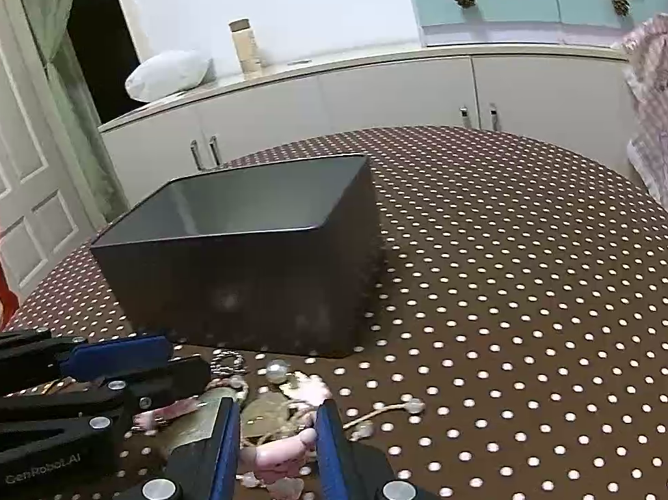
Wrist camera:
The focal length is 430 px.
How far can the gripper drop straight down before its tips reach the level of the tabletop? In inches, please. 1.4
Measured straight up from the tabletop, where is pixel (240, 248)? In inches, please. 2.4
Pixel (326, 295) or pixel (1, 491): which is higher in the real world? pixel (1, 491)
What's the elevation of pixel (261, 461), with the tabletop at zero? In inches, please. 1.5
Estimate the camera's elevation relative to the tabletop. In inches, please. 5.4
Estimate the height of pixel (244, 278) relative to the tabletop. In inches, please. 1.8
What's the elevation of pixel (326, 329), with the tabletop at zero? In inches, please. 0.7
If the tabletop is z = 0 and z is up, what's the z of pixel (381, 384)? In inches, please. 0.0
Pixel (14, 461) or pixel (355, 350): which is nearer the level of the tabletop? pixel (355, 350)
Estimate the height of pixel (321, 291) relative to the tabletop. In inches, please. 1.5
